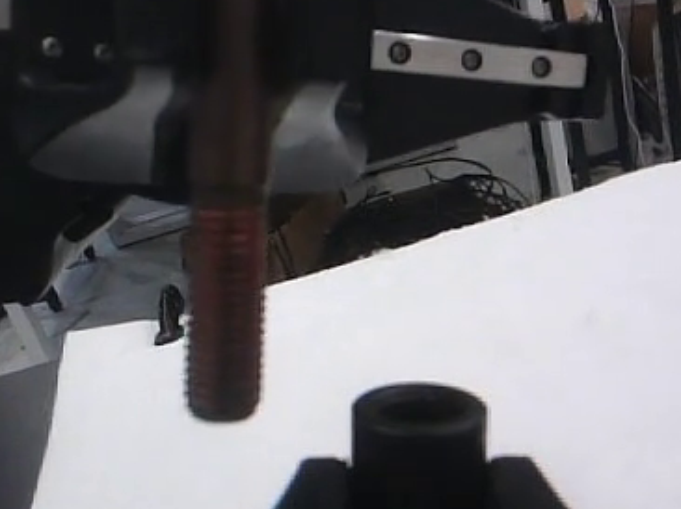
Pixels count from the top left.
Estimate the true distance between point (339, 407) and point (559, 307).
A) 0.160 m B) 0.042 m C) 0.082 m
A

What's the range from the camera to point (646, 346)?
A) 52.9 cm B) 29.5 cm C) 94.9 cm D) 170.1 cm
A

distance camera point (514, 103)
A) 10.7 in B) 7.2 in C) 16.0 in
B

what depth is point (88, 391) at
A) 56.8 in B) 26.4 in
B

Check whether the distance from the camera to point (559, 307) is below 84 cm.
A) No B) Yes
B

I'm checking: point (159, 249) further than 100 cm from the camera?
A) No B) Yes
B

